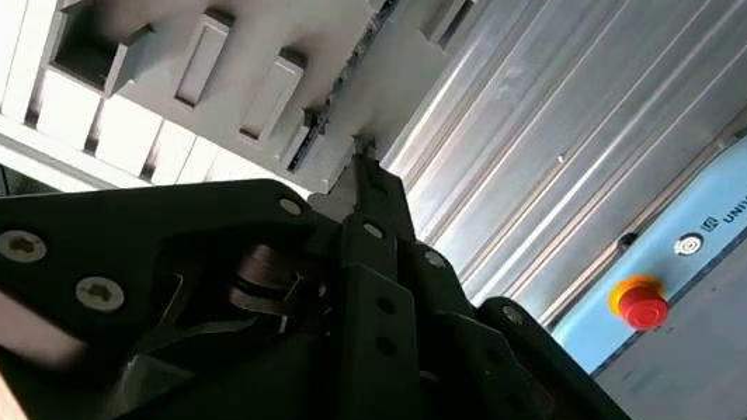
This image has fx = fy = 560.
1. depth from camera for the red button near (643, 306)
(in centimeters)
36.4 centimeters
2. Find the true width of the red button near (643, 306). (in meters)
0.028 meters
